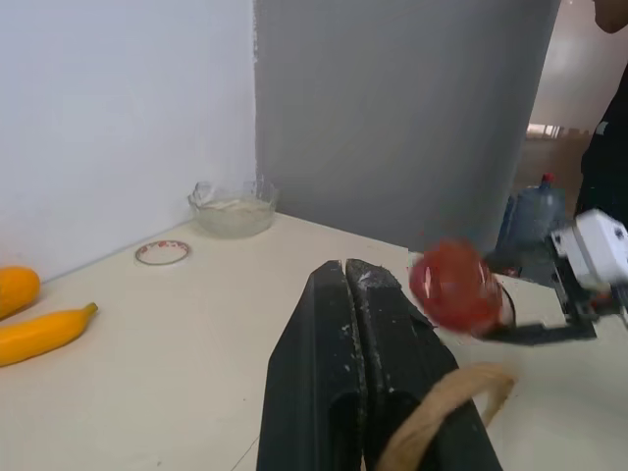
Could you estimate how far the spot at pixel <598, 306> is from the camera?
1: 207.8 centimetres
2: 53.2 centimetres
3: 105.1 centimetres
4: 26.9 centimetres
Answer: 4
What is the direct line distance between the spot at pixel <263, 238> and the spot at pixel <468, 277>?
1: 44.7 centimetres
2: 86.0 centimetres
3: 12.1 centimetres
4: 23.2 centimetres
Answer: 1
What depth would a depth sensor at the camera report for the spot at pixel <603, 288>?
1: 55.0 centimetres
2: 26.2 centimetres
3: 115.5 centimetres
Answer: 2
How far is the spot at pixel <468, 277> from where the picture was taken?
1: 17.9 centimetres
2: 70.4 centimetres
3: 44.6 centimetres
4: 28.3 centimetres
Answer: 4
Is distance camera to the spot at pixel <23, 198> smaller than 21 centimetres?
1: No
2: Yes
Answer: 1
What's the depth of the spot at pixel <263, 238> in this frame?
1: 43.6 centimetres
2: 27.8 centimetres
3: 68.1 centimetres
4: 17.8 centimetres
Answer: 3
